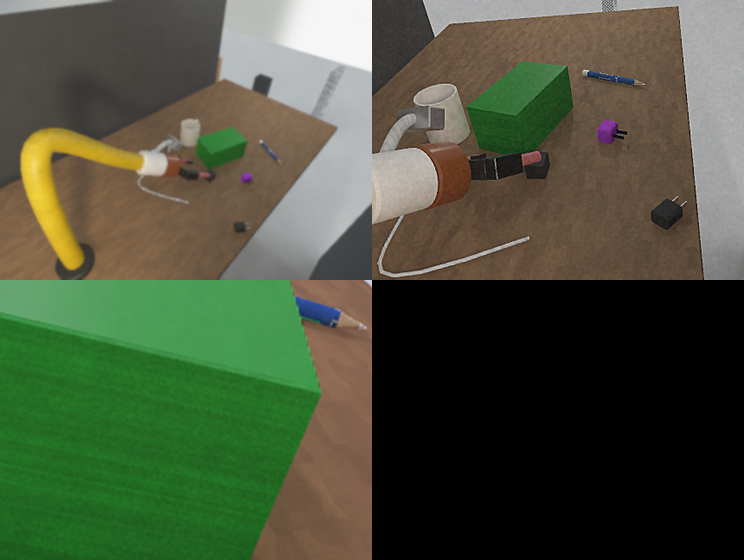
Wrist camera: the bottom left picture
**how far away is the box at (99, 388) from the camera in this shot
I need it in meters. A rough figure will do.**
0.13 m

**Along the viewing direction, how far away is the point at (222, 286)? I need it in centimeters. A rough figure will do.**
17 cm

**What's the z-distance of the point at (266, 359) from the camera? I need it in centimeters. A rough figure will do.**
13 cm

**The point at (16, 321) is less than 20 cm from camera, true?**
Yes

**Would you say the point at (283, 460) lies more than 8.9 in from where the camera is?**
No

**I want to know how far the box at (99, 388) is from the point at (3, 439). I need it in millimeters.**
28 mm

